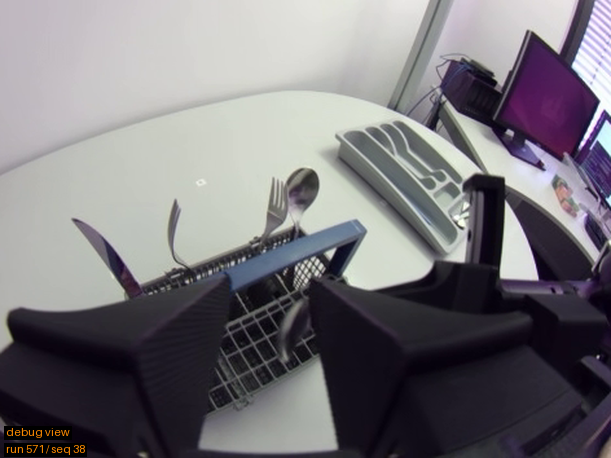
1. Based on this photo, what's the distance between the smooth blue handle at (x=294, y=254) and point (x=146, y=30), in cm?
Roughly 59.0 centimetres
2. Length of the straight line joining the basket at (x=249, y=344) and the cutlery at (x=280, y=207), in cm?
Roughly 14.9 centimetres
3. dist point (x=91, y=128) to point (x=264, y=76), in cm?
Roughly 51.0 centimetres
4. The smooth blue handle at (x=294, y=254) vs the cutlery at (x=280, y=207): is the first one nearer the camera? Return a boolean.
True
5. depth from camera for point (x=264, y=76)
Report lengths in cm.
Roughly 77.6 centimetres
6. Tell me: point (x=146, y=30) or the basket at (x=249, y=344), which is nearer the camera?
The basket at (x=249, y=344)
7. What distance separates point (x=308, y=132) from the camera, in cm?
Roughly 71.6 centimetres
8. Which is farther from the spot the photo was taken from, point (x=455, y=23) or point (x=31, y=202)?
Point (x=455, y=23)
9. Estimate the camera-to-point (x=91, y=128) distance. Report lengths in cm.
Roughly 51.8 centimetres
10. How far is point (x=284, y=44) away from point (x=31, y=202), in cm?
Roughly 76.4 centimetres
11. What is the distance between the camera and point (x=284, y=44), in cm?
Roughly 72.6 centimetres
